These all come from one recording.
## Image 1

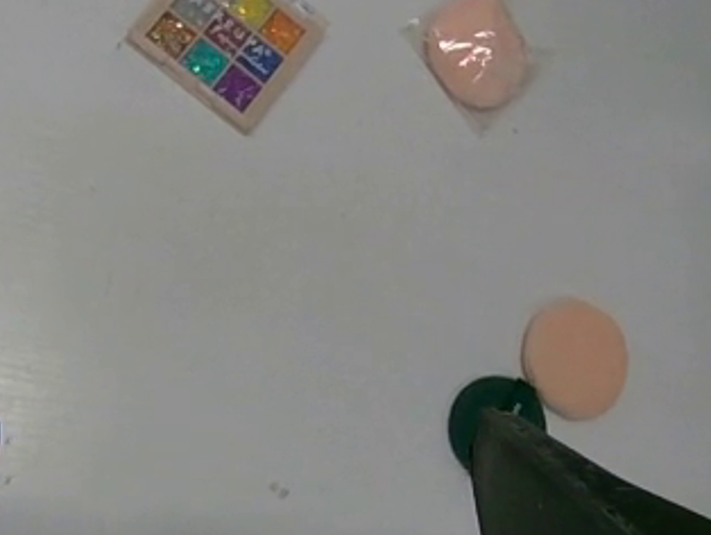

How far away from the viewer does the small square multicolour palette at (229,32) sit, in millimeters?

422

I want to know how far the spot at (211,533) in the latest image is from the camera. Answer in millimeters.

369

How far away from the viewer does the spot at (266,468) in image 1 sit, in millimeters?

385

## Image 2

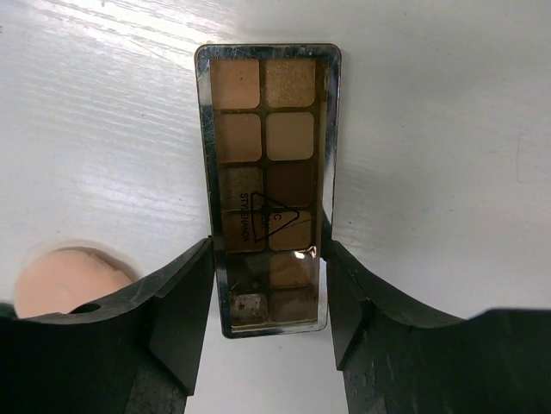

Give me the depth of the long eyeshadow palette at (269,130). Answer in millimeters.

135

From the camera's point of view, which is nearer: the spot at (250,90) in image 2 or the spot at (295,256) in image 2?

spot at (250,90) in image 2

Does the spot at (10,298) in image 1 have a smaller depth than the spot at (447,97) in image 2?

nope

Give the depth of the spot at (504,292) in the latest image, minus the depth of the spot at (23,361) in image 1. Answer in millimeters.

-176

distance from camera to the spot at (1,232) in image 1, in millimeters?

360

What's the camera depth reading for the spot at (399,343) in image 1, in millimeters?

423

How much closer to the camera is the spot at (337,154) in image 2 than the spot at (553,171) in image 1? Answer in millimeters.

335

